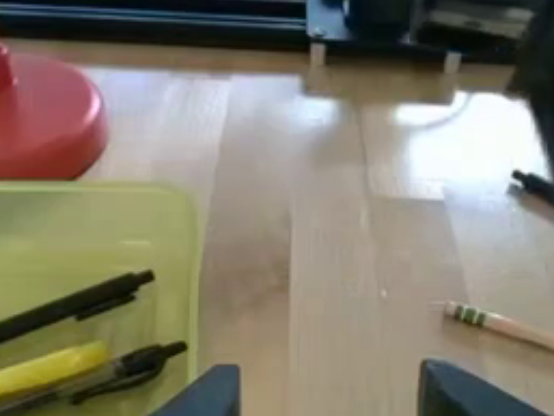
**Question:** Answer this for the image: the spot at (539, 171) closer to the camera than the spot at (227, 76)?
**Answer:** yes

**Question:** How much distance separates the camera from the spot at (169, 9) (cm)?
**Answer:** 61.4 centimeters

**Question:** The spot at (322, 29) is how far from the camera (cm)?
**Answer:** 56.8 centimeters

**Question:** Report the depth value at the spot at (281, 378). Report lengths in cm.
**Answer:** 31.9 centimeters

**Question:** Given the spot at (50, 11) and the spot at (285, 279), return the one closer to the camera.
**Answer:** the spot at (285, 279)

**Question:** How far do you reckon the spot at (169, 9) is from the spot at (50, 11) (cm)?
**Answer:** 9.8 centimeters

